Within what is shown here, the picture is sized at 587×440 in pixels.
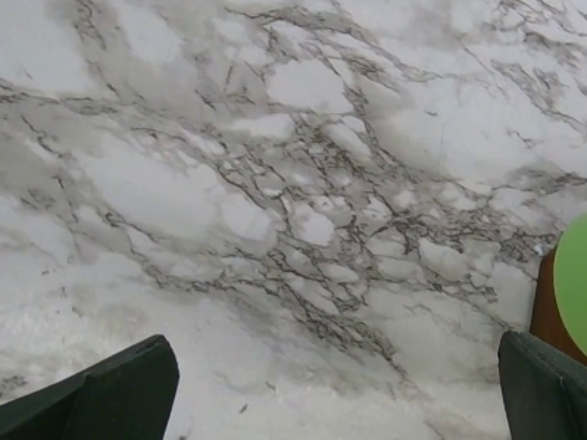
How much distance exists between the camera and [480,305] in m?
0.38

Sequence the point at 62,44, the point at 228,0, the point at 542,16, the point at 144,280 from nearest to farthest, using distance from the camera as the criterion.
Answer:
the point at 144,280
the point at 62,44
the point at 228,0
the point at 542,16

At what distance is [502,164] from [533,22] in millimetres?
140

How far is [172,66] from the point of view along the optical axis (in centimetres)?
37.1

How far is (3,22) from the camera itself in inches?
13.82

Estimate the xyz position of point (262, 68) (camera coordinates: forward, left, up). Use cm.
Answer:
(38.8, 1.9, 9.7)

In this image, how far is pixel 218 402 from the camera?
0.32 m

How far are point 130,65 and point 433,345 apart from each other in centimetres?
25.3

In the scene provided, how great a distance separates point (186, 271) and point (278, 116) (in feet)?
0.39

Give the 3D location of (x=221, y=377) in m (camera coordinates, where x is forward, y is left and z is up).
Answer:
(0.322, 0.040, -0.088)

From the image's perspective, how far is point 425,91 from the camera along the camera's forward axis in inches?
16.55

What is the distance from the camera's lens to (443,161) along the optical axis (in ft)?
1.33

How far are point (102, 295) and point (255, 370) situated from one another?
0.09 meters

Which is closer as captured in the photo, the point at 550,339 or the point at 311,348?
the point at 311,348

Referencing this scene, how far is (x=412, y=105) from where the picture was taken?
41.4 cm

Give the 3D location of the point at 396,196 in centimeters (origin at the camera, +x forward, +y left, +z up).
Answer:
(38.8, -7.0, 1.6)

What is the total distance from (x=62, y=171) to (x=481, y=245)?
0.27m

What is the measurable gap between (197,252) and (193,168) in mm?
51

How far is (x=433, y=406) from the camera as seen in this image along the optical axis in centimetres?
34.9

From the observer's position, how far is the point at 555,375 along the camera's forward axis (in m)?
0.10

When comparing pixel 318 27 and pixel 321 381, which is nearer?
pixel 321 381

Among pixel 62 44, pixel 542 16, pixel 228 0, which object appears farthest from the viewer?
pixel 542 16

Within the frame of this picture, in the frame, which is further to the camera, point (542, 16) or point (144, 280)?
point (542, 16)
